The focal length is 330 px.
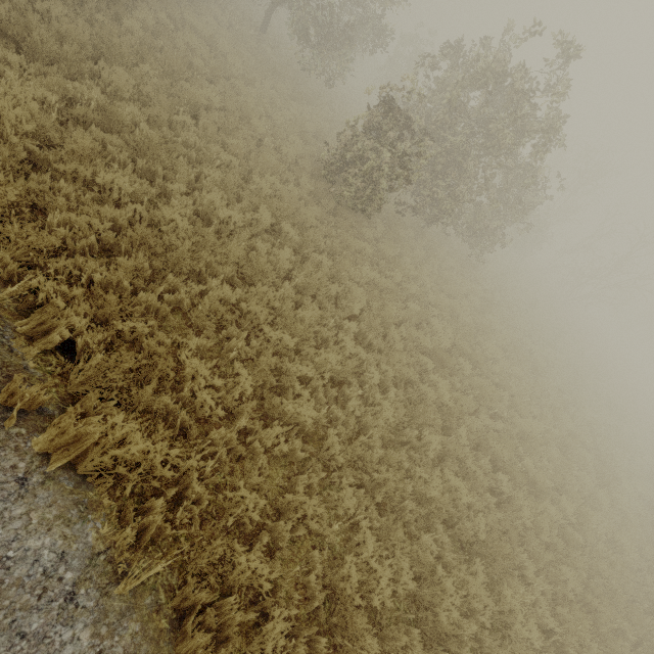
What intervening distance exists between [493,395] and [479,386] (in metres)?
0.46

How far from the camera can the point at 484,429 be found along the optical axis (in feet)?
28.2

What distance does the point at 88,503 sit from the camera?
306 centimetres

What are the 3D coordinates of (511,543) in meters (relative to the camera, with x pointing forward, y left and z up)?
(6.47, -3.65, -4.28)

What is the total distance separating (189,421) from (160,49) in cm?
1246

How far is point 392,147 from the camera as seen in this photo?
31.3 feet

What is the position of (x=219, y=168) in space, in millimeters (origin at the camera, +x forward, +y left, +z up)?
(8203, 2704, 3986)

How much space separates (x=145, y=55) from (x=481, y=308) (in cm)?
1471

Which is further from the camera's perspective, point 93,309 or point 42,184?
point 42,184

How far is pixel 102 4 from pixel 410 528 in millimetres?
15051

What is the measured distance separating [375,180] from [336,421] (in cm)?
792

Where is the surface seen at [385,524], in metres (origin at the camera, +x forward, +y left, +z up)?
(4.98, -0.89, -3.01)

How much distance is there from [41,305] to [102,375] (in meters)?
1.27

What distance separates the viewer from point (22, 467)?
2822 millimetres

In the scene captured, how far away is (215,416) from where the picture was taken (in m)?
4.30

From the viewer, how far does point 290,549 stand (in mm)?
4223

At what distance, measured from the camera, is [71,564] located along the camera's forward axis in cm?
266

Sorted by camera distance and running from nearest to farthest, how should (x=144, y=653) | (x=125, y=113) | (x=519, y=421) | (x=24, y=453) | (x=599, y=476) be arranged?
(x=144, y=653) < (x=24, y=453) < (x=125, y=113) < (x=519, y=421) < (x=599, y=476)

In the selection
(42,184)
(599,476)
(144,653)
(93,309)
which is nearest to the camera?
(144,653)

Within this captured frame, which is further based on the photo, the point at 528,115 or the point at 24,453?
the point at 528,115

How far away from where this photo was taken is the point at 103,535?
2.98 metres

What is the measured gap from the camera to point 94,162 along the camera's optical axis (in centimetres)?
555

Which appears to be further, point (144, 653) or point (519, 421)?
point (519, 421)
